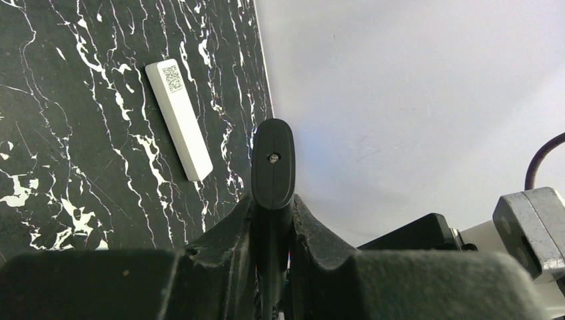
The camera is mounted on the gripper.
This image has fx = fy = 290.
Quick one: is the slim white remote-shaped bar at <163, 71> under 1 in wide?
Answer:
no
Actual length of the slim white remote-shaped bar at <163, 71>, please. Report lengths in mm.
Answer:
147 mm
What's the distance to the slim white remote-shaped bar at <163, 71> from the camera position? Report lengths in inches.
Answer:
12.4 in
